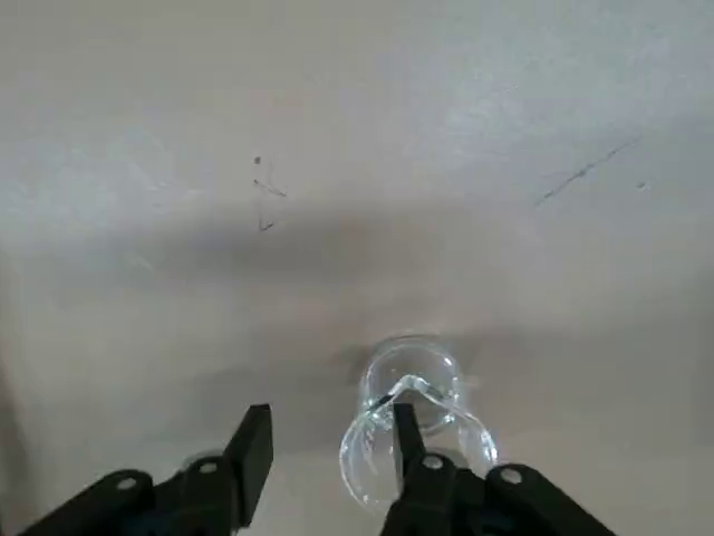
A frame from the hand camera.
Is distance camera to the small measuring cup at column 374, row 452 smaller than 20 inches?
Yes.
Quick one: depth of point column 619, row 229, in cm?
Looks like 17.2 centimeters.
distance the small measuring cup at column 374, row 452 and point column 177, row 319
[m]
approx 0.111 meters
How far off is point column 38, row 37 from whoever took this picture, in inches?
Around 7.0 inches.
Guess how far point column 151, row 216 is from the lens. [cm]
The depth is 18.9 centimeters.
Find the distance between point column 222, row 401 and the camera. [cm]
It's about 20.6 centimeters away.
